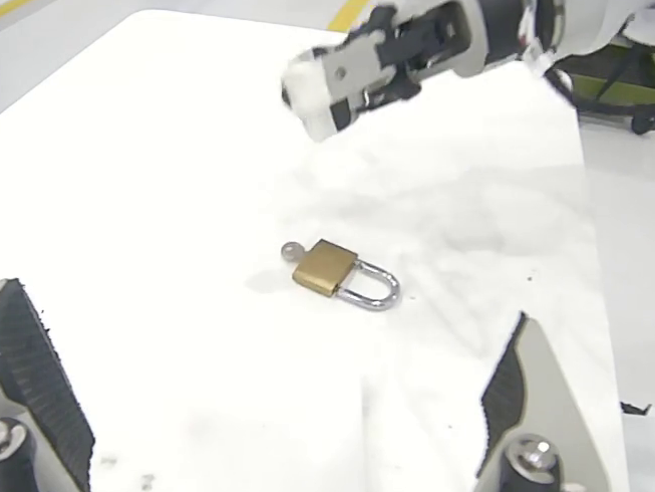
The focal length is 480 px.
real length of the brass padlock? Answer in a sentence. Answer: The object referred to as the brass padlock is roughly 97 millimeters long.
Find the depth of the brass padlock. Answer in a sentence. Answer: From where the picture was taken, the brass padlock is about 353 millimeters away.
